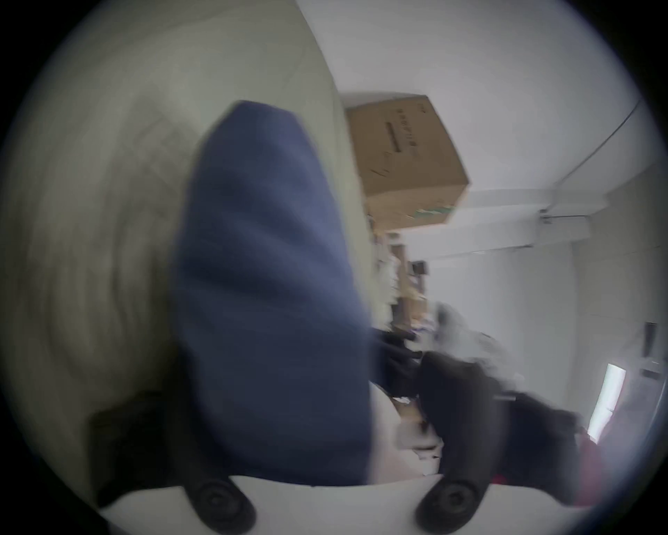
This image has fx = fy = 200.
Judging by depth only, is the surface at (x=301, y=114) nearer to the viewer than the surface at (x=457, y=262)? (yes/no) -> Yes
distance the surface at (x=450, y=188) and the surface at (x=451, y=280)
(in centimetres) A rough figure will do. Just the number. -> 243
Give the range difference of the surface at (x=451, y=280) relative to the surface at (x=325, y=135). (in centimetres) A rough figure will do. Just the number. -> 242
How far away from the viewer does the surface at (x=422, y=156) sit? (in centimetres) A rough figure will do. Just the number. -> 73
depth from camera for the surface at (x=450, y=188)
(in centimetres) A rough figure will do. Just the number. -> 71
Let me check the distance from the surface at (x=457, y=262) to the surface at (x=301, y=114). (in centimetres) A rough figure will do. Just the number. -> 320
